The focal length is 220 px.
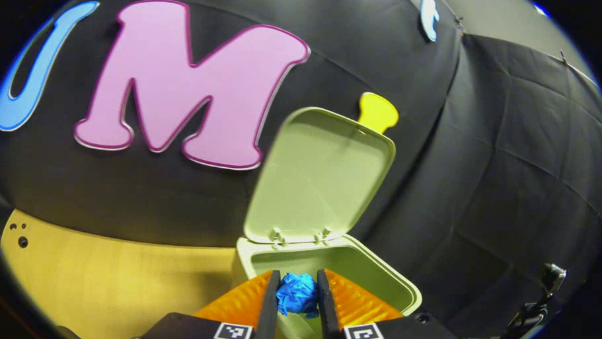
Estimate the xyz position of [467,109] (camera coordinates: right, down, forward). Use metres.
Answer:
(0.584, -0.249, 0.544)

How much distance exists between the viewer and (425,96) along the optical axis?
0.551 meters

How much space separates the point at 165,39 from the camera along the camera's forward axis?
0.226 meters

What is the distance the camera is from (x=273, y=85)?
358mm

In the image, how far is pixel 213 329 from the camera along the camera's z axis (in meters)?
0.054

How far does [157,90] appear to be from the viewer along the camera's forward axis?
263 millimetres

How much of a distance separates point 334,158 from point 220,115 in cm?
22.1

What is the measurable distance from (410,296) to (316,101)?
1.370 feet

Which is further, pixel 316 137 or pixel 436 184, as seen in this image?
pixel 436 184

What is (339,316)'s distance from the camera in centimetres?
7.4

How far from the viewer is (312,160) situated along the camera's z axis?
235 millimetres

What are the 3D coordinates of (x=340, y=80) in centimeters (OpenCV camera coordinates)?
(8.5, -21.6, 41.2)

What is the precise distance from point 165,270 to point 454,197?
891mm

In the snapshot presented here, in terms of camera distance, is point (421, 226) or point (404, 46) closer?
point (404, 46)

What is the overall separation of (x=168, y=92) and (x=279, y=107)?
0.667 feet

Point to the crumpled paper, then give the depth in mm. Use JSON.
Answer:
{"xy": [297, 293], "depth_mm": 114}

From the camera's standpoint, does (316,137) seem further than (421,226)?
No

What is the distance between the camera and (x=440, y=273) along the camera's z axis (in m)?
0.588

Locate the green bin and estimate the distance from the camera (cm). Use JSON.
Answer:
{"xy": [402, 289], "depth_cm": 21.5}
